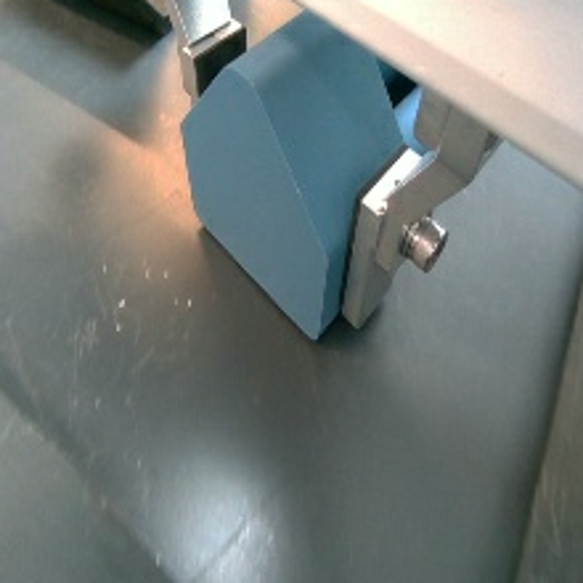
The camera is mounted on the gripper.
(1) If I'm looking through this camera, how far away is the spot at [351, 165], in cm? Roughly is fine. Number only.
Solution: 12
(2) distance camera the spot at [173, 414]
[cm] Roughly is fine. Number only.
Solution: 13
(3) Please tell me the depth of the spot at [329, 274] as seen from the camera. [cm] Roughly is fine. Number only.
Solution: 12
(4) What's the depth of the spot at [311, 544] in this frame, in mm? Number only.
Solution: 111
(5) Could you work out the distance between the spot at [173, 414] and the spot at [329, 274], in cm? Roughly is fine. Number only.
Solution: 6
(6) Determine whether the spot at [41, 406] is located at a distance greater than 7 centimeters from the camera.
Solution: Yep
